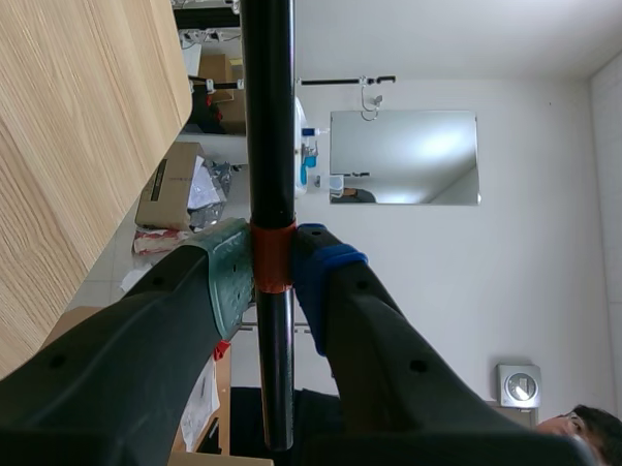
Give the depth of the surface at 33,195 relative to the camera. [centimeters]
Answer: That's 34.4 centimeters.
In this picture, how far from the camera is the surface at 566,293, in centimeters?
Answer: Close to 227.3 centimeters.
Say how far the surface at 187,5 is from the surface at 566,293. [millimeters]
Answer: Approximately 2460 millimeters.
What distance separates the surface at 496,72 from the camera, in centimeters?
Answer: About 240.9 centimeters from the camera.
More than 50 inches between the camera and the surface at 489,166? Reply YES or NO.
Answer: YES
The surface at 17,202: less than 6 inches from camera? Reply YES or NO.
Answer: NO
